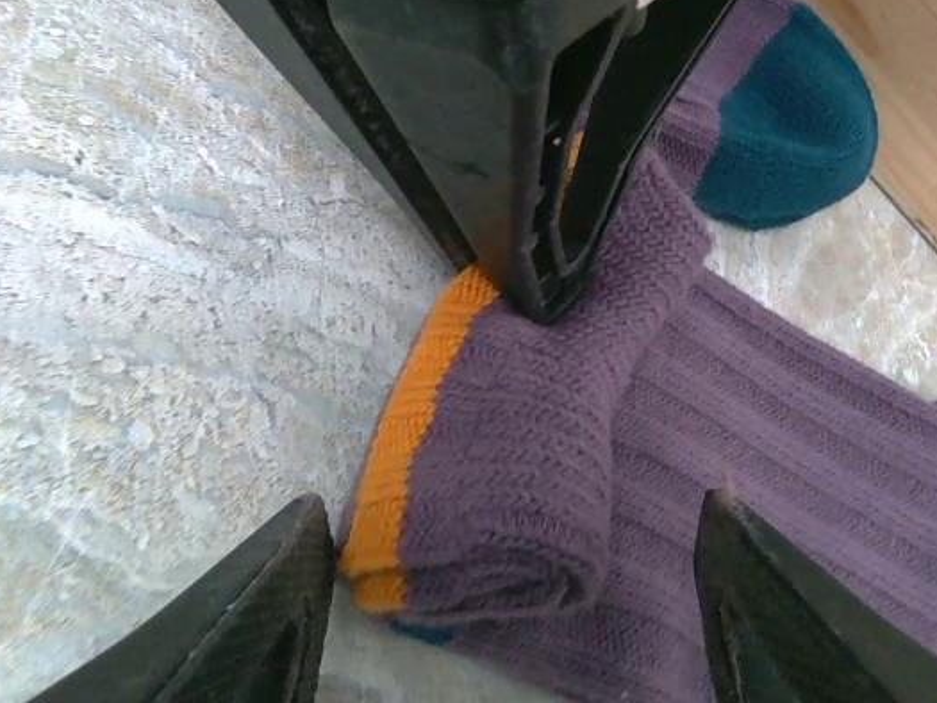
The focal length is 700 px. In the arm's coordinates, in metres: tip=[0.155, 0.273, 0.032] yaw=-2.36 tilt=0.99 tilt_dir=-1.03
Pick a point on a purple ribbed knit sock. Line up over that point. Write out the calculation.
Purple ribbed knit sock: pixel (779, 418)
Going straight down, the gripper lands at: (514, 530)
Gap right in the image ≈ 0.066 m
Gap up in the image ≈ 0.029 m
Image right, in the arm's axes = (cos(yaw), sin(yaw)) = (cos(-2.36), sin(-2.36)) = (-0.710, -0.704)
Image up, in the arm's axes = (-sin(yaw), cos(yaw)) = (0.704, -0.710)
Move = gap right × image right + gap up × image up = 0.066 × (-0.710, -0.704) + 0.029 × (0.704, -0.710) = (-0.026, -0.067) m
Target = tip + move = (0.155, 0.273) + (-0.026, -0.067) = (0.129, 0.206) m
Distance to move = √((-0.026)² + (-0.067)²) = 0.072 m
Already lined up (within 0.02 m)? 0.072 ≥ 0.02, so no
